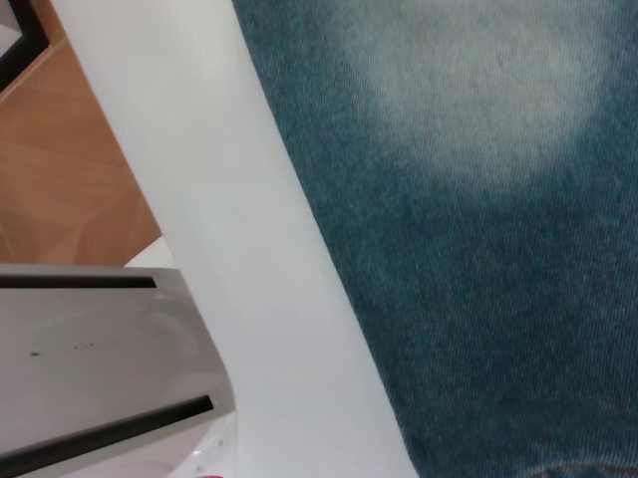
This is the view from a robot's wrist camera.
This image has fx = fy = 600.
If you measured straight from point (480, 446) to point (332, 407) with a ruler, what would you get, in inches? ~2 inches
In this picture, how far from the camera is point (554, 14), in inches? ~8 inches
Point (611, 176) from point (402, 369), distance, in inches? ~4 inches
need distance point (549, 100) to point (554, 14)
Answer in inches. ~1 inch
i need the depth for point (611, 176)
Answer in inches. ~8 inches
